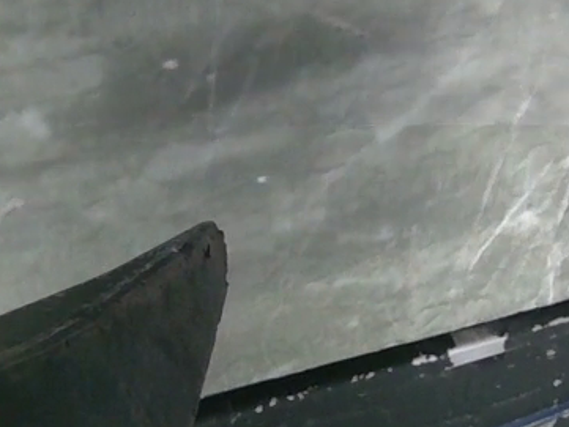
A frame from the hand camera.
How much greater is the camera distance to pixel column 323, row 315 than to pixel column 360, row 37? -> 5.3 cm.
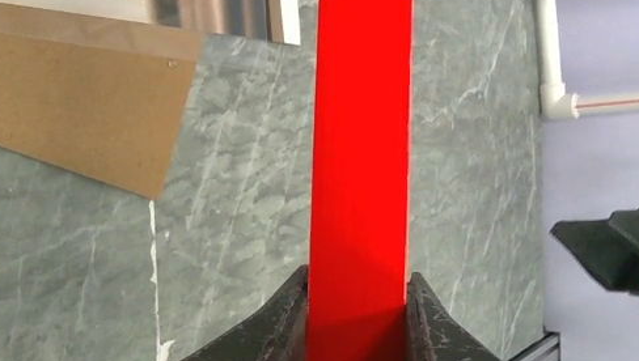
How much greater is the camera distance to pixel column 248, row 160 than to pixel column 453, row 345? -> 27.8 cm.
